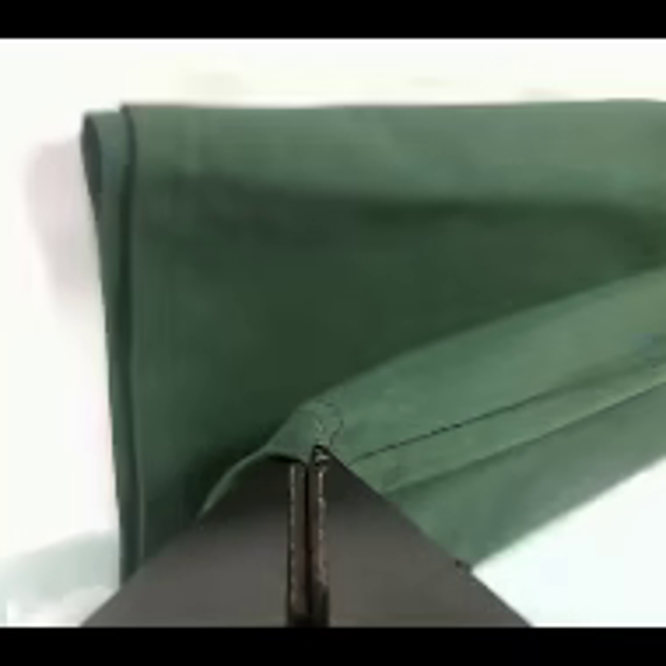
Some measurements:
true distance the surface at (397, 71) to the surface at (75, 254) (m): 0.128
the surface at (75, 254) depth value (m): 0.211
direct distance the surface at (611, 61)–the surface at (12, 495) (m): 0.297
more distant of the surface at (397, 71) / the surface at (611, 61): surface at (611, 61)
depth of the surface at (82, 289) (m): 0.213
